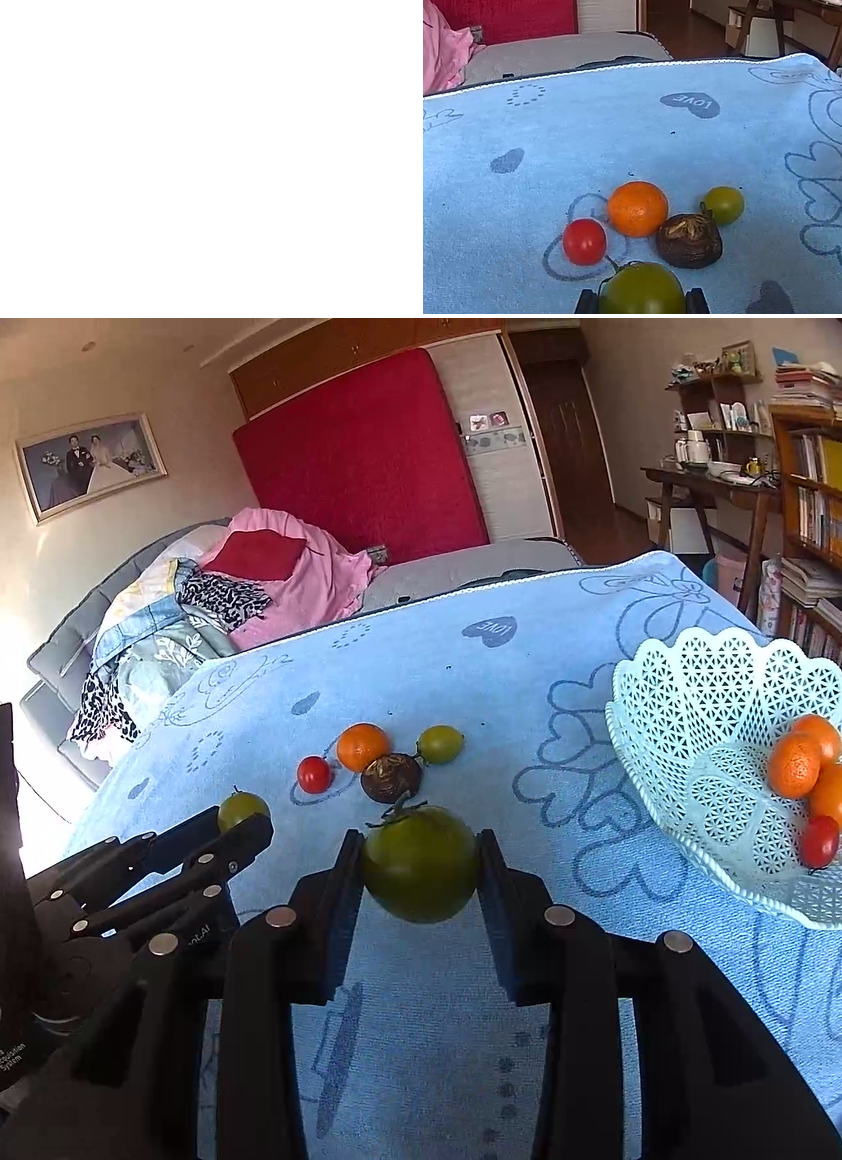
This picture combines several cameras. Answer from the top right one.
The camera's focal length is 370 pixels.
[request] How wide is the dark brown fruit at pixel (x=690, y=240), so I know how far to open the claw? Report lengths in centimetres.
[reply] 4.1 centimetres
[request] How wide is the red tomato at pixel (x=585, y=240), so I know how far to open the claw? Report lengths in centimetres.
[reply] 2.8 centimetres
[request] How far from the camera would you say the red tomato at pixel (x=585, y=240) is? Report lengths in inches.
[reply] 8.5 inches
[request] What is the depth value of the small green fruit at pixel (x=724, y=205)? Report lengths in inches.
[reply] 9.6 inches
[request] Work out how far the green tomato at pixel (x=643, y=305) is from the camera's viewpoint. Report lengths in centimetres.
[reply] 11.3 centimetres
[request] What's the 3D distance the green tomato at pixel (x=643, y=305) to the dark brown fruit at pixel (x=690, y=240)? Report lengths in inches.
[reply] 4.2 inches
